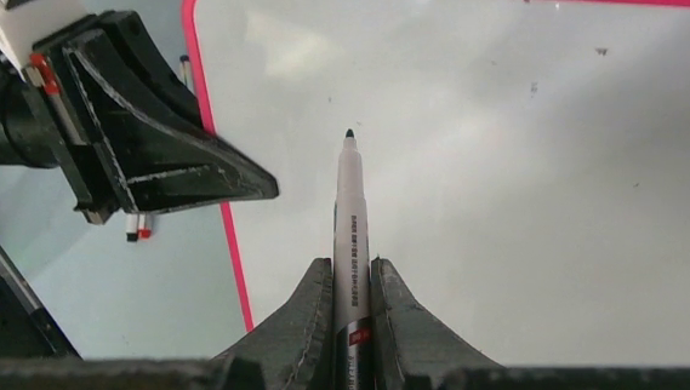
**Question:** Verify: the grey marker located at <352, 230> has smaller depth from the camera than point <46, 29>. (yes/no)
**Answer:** yes

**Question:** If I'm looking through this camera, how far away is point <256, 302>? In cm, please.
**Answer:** 35.9 cm

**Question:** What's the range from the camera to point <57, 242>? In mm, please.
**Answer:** 475 mm

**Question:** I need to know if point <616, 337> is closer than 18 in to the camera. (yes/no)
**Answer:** yes

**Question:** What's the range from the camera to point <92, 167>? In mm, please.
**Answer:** 283 mm

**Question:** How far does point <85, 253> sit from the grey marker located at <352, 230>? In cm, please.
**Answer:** 40.2 cm

